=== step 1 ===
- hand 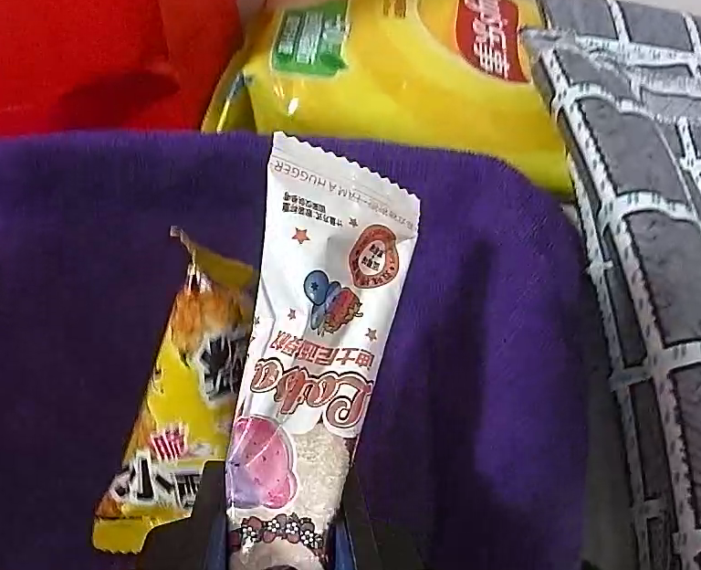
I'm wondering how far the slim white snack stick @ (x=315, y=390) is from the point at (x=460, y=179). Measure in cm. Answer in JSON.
{"result_cm": 10.4}
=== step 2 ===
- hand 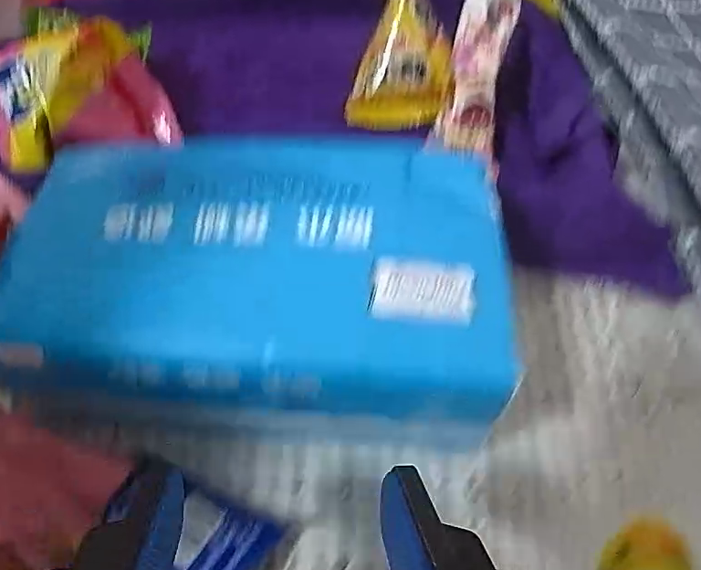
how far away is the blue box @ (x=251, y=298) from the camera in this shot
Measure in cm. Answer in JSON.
{"result_cm": 14.1}
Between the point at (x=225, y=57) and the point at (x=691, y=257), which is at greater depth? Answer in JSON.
{"result": "point at (x=225, y=57)"}
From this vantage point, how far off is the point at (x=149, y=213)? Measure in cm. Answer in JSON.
{"result_cm": 15.7}
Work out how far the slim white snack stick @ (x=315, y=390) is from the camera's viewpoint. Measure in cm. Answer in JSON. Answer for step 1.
{"result_cm": 10.1}
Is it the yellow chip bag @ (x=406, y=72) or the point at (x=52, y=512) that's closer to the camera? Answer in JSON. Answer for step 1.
{"result": "point at (x=52, y=512)"}
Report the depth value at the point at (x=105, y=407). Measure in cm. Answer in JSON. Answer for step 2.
{"result_cm": 15.9}
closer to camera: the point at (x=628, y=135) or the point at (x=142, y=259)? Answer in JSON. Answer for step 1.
{"result": "point at (x=628, y=135)"}
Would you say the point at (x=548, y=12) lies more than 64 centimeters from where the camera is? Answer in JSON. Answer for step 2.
{"result": false}
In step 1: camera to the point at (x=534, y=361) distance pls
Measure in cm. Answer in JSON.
{"result_cm": 14.0}
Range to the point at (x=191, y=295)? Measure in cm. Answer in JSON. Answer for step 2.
{"result_cm": 14.1}
